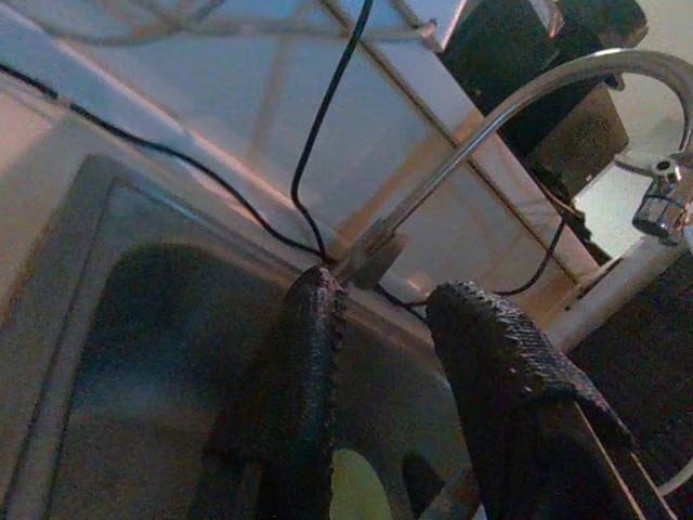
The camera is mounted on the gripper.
what is distance of the spot at pixel (588, 183) to the camera
Reply in plain English.
=> Its depth is about 58.9 cm.
What depth does the camera see the spot at pixel (350, 27) at? Reply in plain English.
=> I'd say 36.4 cm.
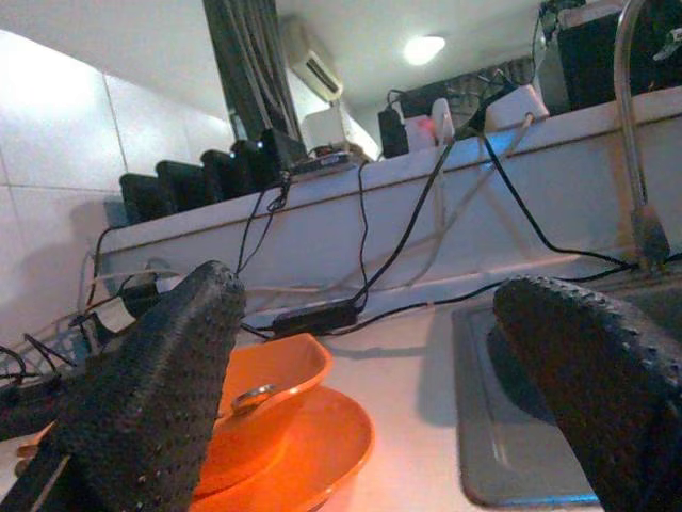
what is distance of the spot at pixel (180, 442) to the camera
Reply in plain English.
=> Its depth is about 7.0 cm.
What depth does the camera see the spot at pixel (167, 386) at? Reply in plain English.
=> I'd say 6.6 cm.
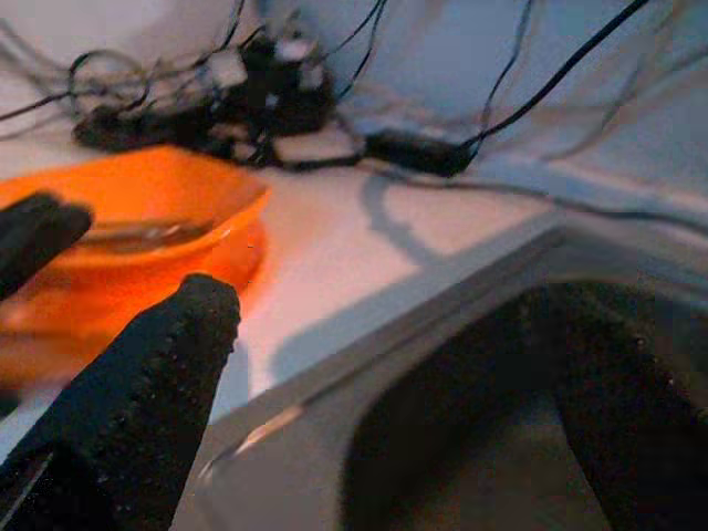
what is distance of the spot at pixel (423, 21) to the camera
Reply in plain English.
=> Its depth is about 53.1 cm.
What depth does the camera see the spot at pixel (274, 17) at? Reply in plain English.
=> I'd say 74.3 cm.
